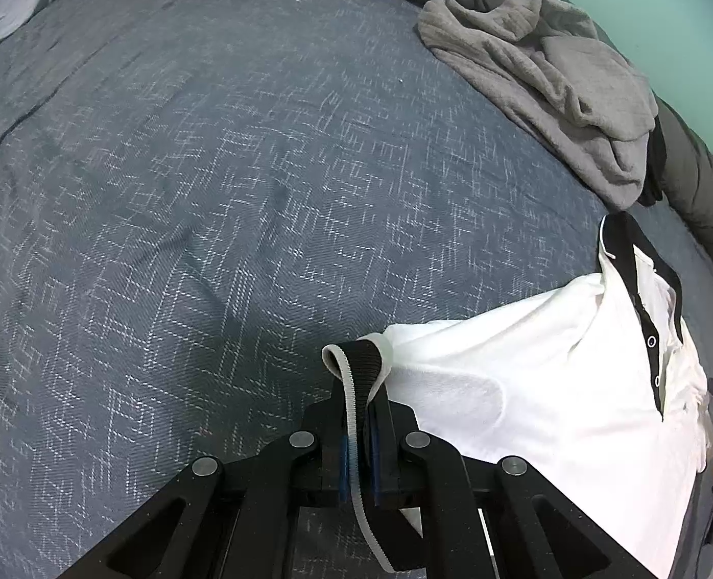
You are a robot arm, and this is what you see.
What's the distance from my viewpoint to the spot at pixel (446, 195)? Use inches.
Answer:
7.2
Based on this photo, what's the distance between the spot at pixel (556, 164) and the spot at pixel (468, 177)? Use inches.
Answer:
6.4
Depth of the spot at pixel (380, 68) from the viewer? Use inches.
Answer:
8.8
Which of the spot at pixel (272, 27) and the spot at pixel (201, 87) is at the front, depth-wise?
Answer:
spot at pixel (201, 87)
The spot at pixel (556, 164) or the spot at pixel (536, 288), which one's closer?
Answer:
spot at pixel (536, 288)
What distance is the spot at pixel (468, 177) from the camera at? Use inches.
Answer:
7.7
how far between the spot at pixel (201, 87) and the spot at pixel (272, 27)
Use inches.
Answer:
4.9
